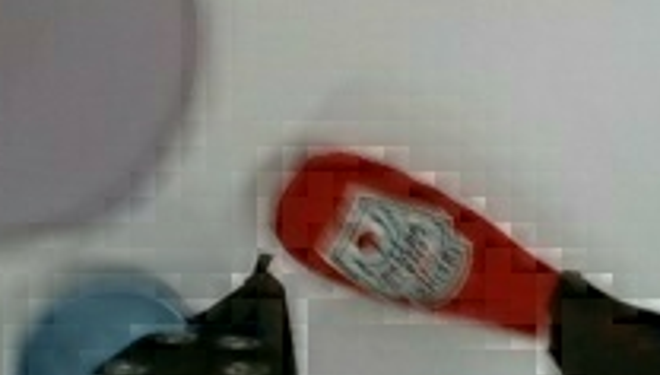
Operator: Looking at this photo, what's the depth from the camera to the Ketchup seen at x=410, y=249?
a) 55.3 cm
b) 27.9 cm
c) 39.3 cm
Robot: a)
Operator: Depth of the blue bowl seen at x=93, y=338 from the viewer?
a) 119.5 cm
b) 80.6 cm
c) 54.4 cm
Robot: c)
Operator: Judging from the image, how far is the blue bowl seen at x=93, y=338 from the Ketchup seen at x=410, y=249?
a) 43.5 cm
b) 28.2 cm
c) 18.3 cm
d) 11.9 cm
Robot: c)
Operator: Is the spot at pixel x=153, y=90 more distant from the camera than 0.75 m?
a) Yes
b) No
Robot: b)
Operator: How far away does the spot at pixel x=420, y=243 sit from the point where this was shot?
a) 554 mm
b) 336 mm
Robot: a)
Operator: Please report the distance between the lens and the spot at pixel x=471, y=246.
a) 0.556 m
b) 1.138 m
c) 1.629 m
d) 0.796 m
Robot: a)
